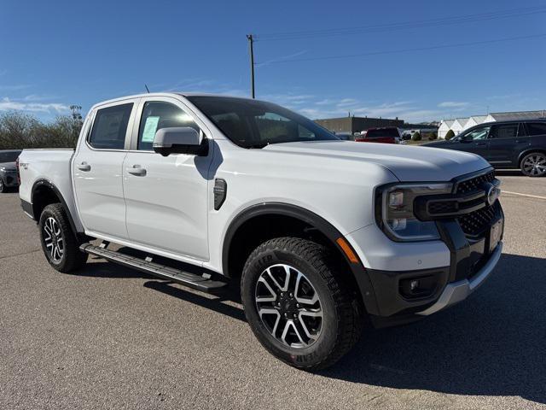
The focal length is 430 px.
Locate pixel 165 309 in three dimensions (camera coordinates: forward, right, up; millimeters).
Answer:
(3891, -972, -942)

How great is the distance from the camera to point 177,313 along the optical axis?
12.4ft

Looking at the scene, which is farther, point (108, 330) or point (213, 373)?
point (108, 330)

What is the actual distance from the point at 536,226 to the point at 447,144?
746cm

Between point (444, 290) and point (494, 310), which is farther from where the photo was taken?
point (494, 310)

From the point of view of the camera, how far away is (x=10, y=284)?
15.4 ft

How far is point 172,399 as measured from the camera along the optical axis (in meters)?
2.55

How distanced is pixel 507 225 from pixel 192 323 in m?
5.17

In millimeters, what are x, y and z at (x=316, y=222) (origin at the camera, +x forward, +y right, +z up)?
(2574, 257, -104)

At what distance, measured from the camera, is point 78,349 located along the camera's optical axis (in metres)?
3.17

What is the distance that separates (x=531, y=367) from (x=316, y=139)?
2364mm

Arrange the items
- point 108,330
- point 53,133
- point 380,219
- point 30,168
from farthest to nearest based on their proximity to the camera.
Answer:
point 53,133, point 30,168, point 108,330, point 380,219

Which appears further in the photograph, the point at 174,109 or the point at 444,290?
the point at 174,109

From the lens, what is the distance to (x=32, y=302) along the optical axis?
4129 mm

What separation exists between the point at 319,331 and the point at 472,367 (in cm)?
104

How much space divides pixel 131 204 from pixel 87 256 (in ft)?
5.16

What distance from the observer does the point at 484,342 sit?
10.2 feet

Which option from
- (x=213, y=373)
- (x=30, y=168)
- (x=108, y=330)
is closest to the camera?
(x=213, y=373)

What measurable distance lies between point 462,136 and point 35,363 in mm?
13183

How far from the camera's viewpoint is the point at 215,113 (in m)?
3.55

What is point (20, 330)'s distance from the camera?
3514 millimetres

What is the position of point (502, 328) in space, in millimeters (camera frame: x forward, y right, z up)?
(3305, 1753, -944)

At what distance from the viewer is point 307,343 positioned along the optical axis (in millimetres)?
2783
